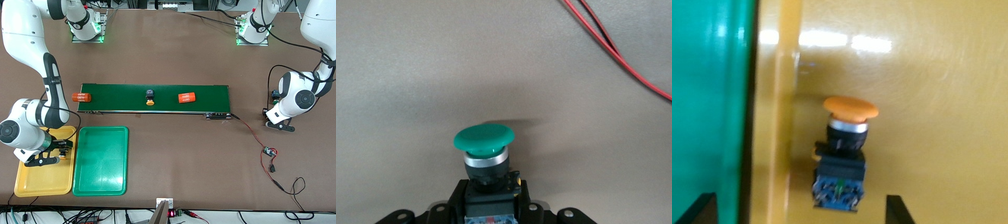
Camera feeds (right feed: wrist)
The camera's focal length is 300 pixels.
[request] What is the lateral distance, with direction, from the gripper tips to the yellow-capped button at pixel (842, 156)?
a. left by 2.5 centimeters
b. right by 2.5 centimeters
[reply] b
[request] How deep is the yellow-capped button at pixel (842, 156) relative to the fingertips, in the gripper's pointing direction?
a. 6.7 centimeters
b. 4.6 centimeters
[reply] b
